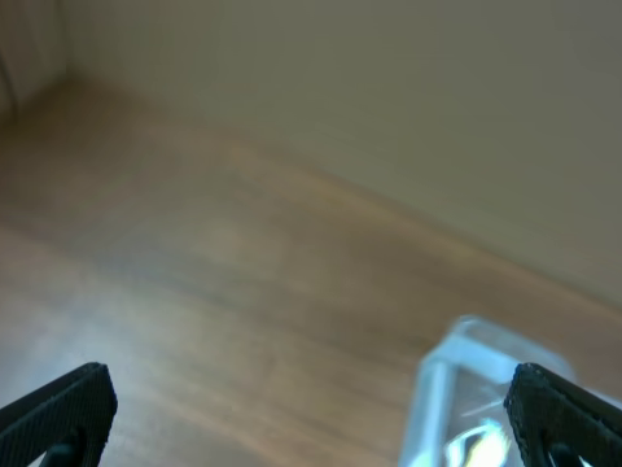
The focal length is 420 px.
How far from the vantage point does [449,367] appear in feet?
1.618

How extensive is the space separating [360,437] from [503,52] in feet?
1.357

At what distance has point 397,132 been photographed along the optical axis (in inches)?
21.03

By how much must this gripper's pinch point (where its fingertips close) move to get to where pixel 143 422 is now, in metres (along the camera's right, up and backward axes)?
(-0.157, -0.143, -0.298)

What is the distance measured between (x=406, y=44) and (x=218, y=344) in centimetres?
37.4

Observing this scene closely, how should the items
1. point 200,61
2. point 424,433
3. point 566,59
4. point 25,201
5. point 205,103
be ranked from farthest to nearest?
point 205,103, point 200,61, point 25,201, point 424,433, point 566,59

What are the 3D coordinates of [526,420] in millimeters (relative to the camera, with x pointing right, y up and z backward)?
(46, -40, -88)

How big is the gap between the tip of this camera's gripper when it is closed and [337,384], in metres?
0.384

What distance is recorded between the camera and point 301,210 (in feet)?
1.871

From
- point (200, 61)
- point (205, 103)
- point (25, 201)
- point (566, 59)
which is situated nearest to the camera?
point (566, 59)

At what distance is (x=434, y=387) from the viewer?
0.478 m

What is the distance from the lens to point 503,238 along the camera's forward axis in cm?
60.9

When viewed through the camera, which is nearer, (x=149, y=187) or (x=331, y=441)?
(x=331, y=441)

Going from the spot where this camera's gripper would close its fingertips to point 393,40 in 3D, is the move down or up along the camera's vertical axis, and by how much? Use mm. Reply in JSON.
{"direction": "up", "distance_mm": 238}

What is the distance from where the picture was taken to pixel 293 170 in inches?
23.89

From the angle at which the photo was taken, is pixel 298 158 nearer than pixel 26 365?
No

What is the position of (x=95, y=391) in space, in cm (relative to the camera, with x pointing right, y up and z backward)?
(-4.5, -3.3, -8.8)

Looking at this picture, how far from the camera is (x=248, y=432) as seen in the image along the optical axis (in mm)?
409

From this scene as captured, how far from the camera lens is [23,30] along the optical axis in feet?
1.679

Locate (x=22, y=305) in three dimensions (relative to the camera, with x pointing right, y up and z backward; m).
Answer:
(-0.291, -0.072, -0.424)

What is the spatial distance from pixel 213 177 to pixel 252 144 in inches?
3.34

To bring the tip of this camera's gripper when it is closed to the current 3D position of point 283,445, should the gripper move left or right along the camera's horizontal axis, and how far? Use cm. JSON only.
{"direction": "left", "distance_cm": 2.7}

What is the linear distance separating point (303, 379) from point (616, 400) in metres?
0.408

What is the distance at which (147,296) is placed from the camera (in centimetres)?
45.8

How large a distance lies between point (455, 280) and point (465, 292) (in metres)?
0.020

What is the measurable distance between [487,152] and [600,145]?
0.379 ft
